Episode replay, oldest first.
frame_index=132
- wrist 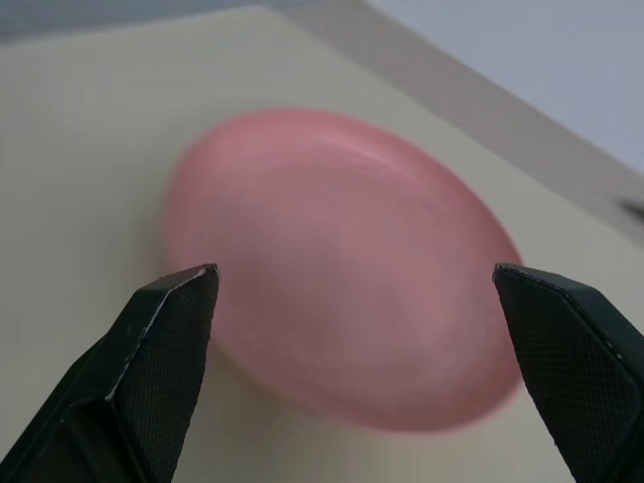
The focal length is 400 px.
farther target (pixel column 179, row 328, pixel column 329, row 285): pixel column 329, row 285
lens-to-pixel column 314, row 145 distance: 28.1 centimeters
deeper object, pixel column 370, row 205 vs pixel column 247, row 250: pixel column 370, row 205
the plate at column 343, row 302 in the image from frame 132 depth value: 20.0 centimeters
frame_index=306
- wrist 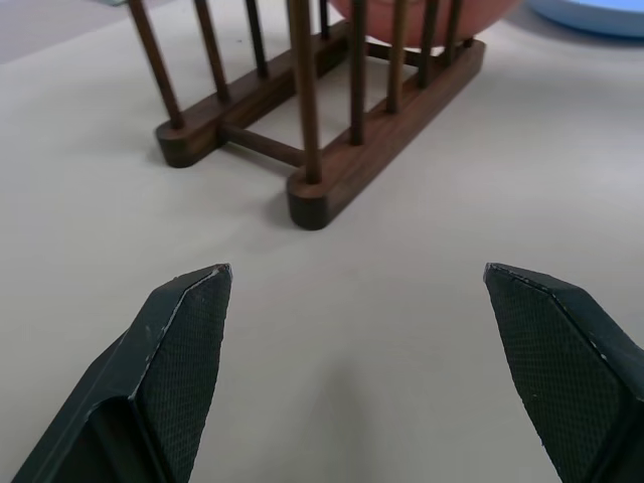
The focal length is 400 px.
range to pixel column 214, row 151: 24.4 centimeters
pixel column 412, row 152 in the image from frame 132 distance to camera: 30.3 centimeters
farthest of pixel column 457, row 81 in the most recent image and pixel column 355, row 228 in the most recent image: pixel column 457, row 81 in the most recent image
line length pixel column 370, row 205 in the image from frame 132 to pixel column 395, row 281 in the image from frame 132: 6.0 centimeters
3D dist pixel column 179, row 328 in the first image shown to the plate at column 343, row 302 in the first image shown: 13.0 centimeters
